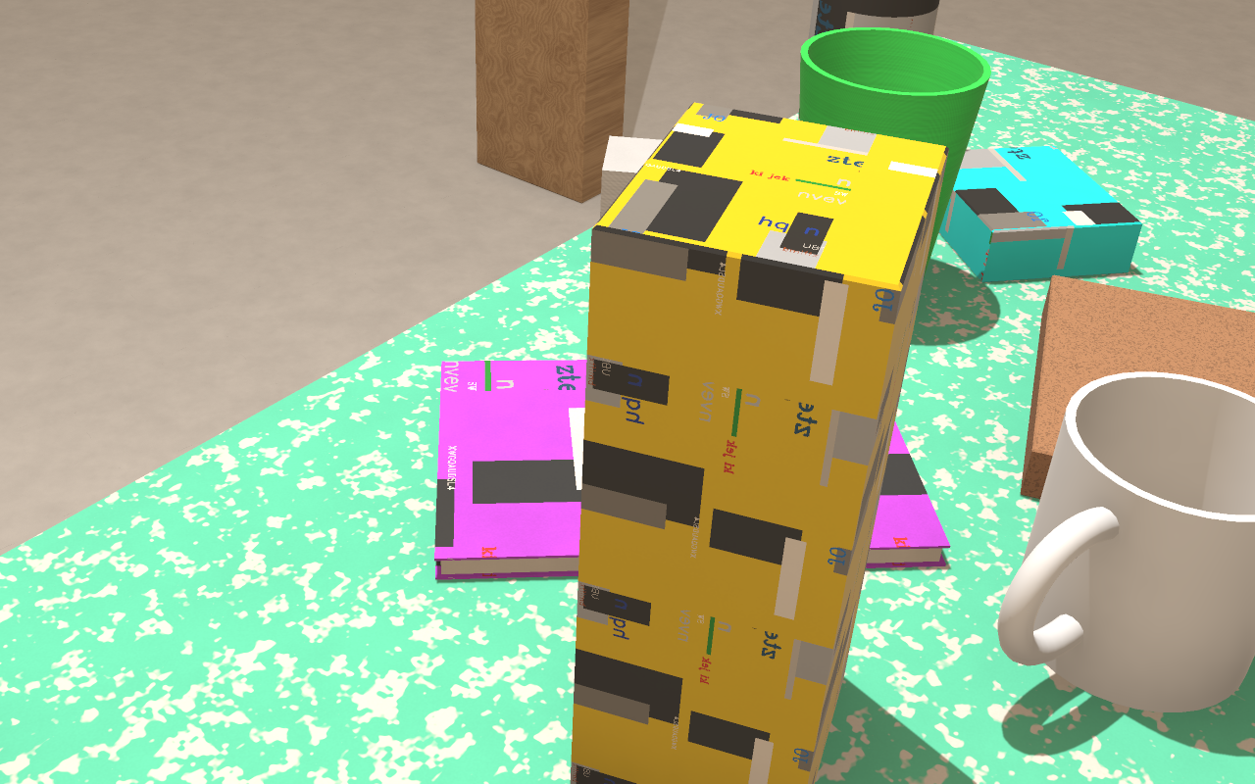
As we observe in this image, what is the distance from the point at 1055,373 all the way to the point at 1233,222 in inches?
9.43

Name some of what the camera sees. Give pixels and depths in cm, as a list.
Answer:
- mug (1145, 552): 38.3 cm

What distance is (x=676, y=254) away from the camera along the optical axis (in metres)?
0.272

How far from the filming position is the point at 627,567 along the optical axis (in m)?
0.321

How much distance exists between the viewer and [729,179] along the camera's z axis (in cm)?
29.6

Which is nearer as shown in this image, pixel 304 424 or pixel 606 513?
pixel 606 513

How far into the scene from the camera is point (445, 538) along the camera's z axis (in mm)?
448

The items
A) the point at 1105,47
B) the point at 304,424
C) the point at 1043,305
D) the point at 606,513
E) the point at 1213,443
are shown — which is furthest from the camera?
the point at 1105,47

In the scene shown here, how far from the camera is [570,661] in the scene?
0.417 meters

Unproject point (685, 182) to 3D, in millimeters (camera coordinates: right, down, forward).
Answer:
(13, -46, 293)

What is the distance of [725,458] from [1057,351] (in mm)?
294

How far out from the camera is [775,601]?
0.312 m

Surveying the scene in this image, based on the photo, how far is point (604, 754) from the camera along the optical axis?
0.360 meters

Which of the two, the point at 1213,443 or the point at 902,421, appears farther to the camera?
the point at 902,421

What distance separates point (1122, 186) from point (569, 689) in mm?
477

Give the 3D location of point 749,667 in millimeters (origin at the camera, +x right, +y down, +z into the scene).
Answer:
(30, 67, 326)

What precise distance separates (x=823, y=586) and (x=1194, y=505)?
8.01 inches

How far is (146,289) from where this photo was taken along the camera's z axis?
2295mm
